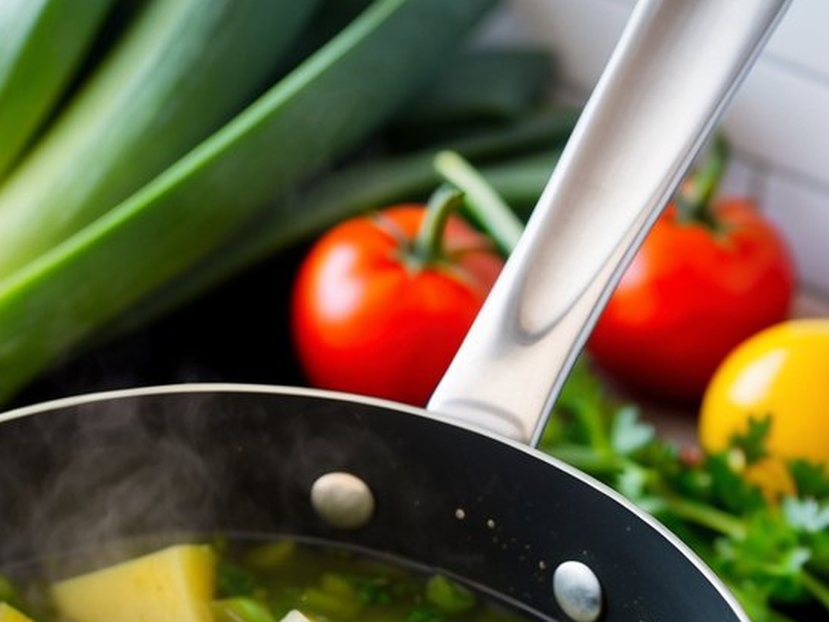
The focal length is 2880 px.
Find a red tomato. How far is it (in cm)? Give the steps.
Position in the image: (694, 296)
Edge pixels: (620, 378), (765, 218)
Apparent span = √((765 - 620)² + (378 - 218)²) = 216 px
True span ≈ 5.9 cm
Distance from the camera = focal length × true span / apparent span = 2880 × 5.9 / 216 = 78.7 cm
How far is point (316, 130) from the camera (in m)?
0.786
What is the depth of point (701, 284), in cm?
77.6
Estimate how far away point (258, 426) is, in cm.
64.5
